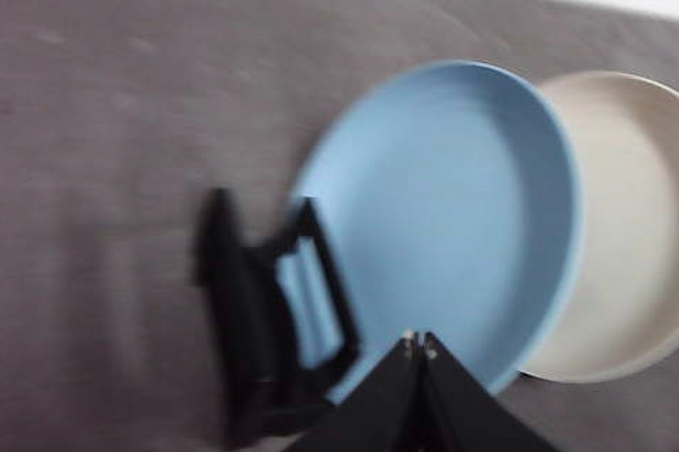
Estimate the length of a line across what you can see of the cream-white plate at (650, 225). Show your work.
Physical size ≈ 18.3 cm
Edge pixels: (628, 373), (645, 79)
Apparent size = sqrt((645 - 628)^2 + (373 - 79)^2) = 294 px
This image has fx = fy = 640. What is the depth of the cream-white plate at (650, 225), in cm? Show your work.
Distance from the camera = focal length * physical size / apparent size = 640 * 18.3 / 294 = 39.8 cm
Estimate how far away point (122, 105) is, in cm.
47.2
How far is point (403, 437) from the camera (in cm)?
10.2
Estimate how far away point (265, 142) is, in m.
0.50
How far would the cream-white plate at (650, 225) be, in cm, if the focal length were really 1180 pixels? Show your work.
Distance from the camera = focal length * physical size / apparent size = 1180 * 18.3 / 294 = 73.4 cm
